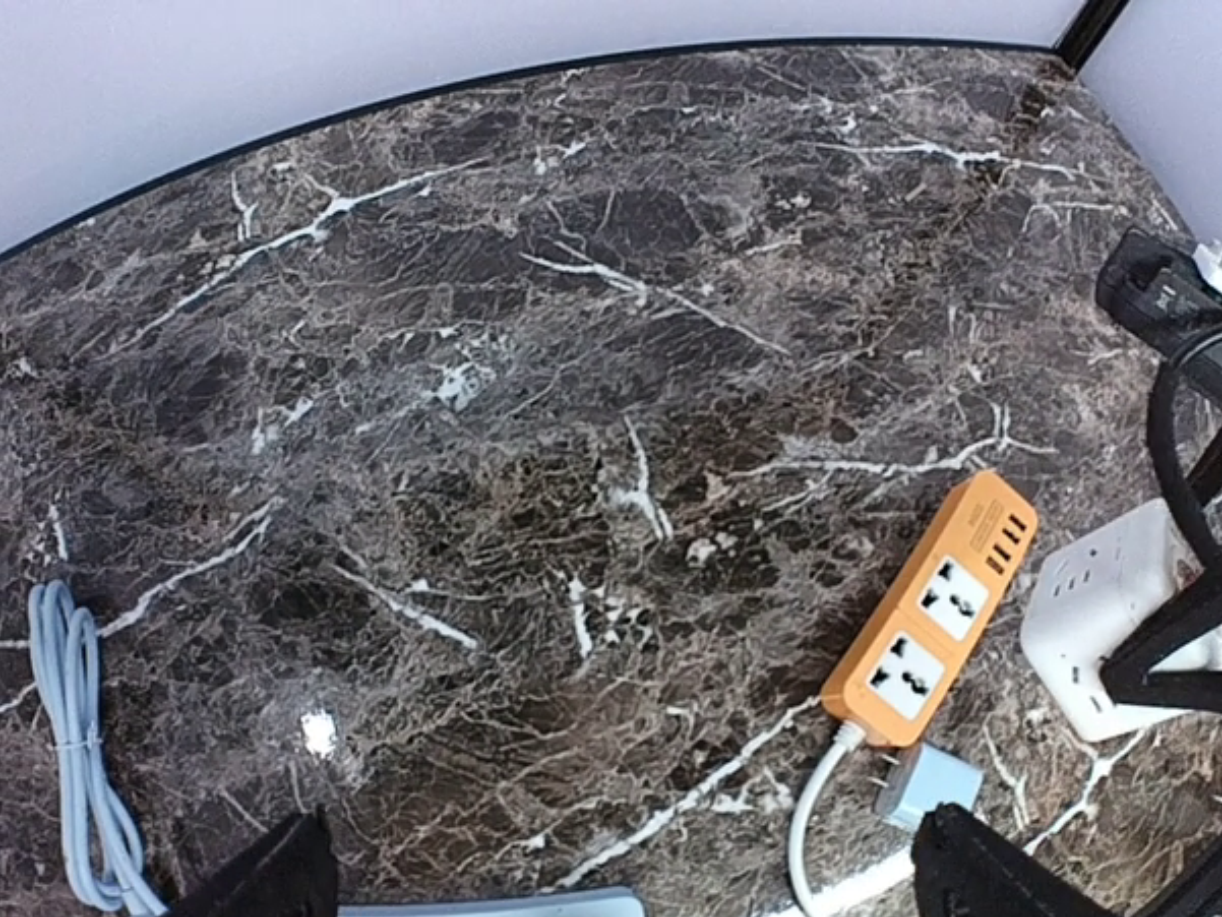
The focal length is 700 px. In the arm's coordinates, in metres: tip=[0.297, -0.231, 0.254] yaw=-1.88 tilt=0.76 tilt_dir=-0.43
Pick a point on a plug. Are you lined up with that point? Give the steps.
Plug: at (930, 777)
Spot straight below the gripper: (576, 768)
Offset right in the image ≈ 0.173 m
Offset up in the image ≈ -0.016 m
Image right, in the arm's axes = (cos(yaw), sin(yaw)) = (cos(-1.88), sin(-1.88)) = (-0.304, -0.953)
Image up, in the arm's axes = (-sin(yaw), cos(yaw)) = (0.953, -0.304)
Move = offset right · image right + offset up · image up = 0.173 · (-0.304, -0.953) + (-0.016) · (0.953, -0.304) = (-0.068, -0.160) m
New position = tip + move = (0.297, -0.231) + (-0.068, -0.160) = (0.229, -0.391) m
Distance to move = √((-0.068)² + (-0.160)²) = 0.174 m
Lined up (within 0.02 m)? 0.174 ≥ 0.02, so no
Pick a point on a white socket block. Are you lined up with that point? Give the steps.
White socket block: at (1107, 580)
Spot straight below the gripper: (576, 768)
Offset right in the image ≈ 0.159 m
Offset up in the image ≈ 0.052 m
Image right, in the arm's axes = (cos(yaw), sin(yaw)) = (cos(-1.88), sin(-1.88)) = (-0.304, -0.953)
Image up, in the arm's axes = (-sin(yaw), cos(yaw)) = (0.953, -0.304)
Move = offset right · image right + offset up · image up = 0.159 · (-0.304, -0.953) + 0.052 · (0.953, -0.304) = (0.001, -0.167) m
New position = tip + move = (0.297, -0.231) + (0.001, -0.167) = (0.298, -0.398) m
Distance to move = √(0.001² + (-0.167)²) = 0.167 m
Lined up (within 0.02 m)? 0.167 ≥ 0.02, so no
